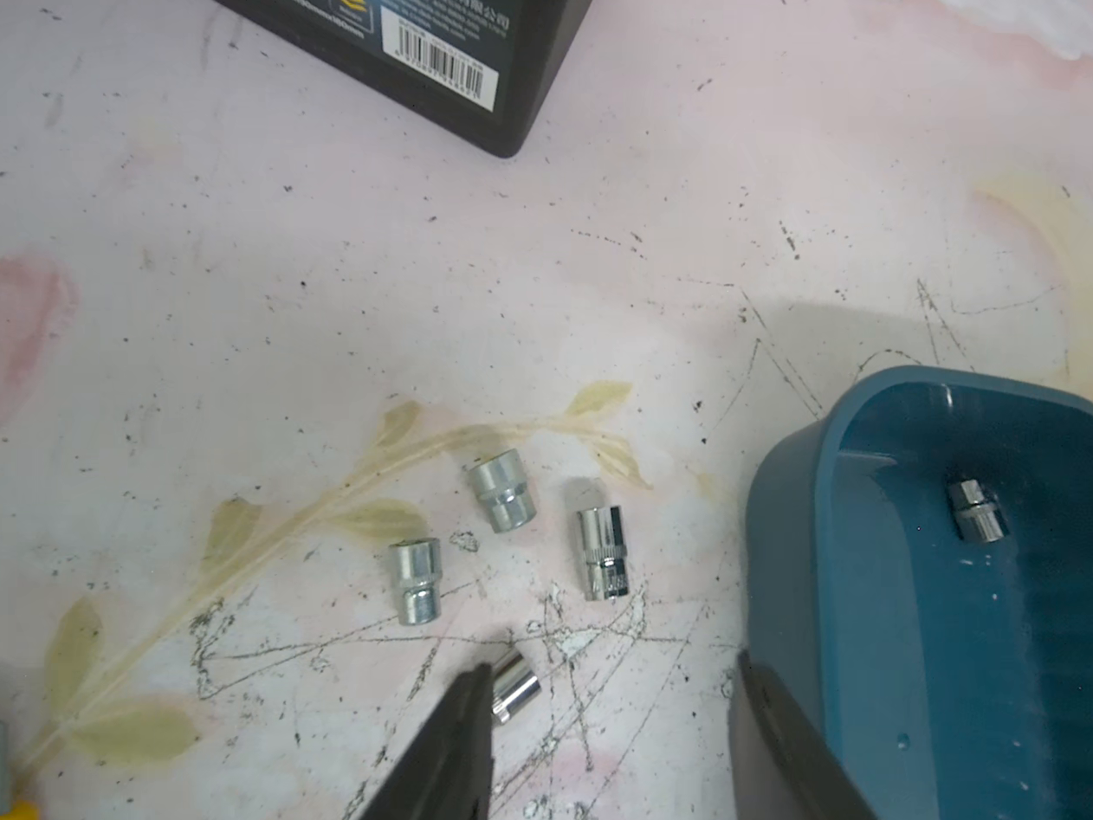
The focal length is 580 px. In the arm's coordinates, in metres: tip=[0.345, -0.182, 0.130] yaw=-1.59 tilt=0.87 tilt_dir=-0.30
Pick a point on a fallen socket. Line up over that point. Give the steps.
Fallen socket: at (514, 689)
Where the gripper would land: (511, 655)
Offset right in the image ≈ 0.001 m
Offset up in the image ≈ -0.009 m
Image right, in the arm's axes = (cos(yaw), sin(yaw)) = (cos(-1.59), sin(-1.59)) = (-0.019, -1.000)
Image up, in the arm's axes = (-sin(yaw), cos(yaw)) = (1.000, -0.019)
Move = offset right × image right + offset up × image up = 0.001 × (-0.019, -1.000) + (-0.009) × (1.000, -0.019) = (-0.009, -0.001) m
Target = tip + move = (0.345, -0.182) + (-0.009, -0.001) = (0.336, -0.183) m
Length of the move = √((-0.009)² + (-0.001)²) = 0.009 m
Already lined up (within 0.02 m)? 0.009 < 0.02, so yes
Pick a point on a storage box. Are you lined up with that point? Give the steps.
Storage box: at (1009, 675)
Where the gripper would land: (511, 655)
Offset right in the image ≈ 0.214 m
Offset up in the image ≈ -0.012 m
Image right, in the arm's axes = (cos(yaw), sin(yaw)) = (cos(-1.59), sin(-1.59)) = (-0.019, -1.000)
Image up, in the arm's axes = (-sin(yaw), cos(yaw)) = (1.000, -0.019)
Move = offset right × image right + offset up × image up = 0.214 × (-0.019, -1.000) + (-0.012) × (1.000, -0.019) = (-0.016, -0.214) m
Target = tip + move = (0.345, -0.182) + (-0.016, -0.214) = (0.329, -0.396) m
Length of the move = √((-0.016)² + (-0.214)²) = 0.215 m
Lined up (within 0.02 m)? 0.215 ≥ 0.02, so no
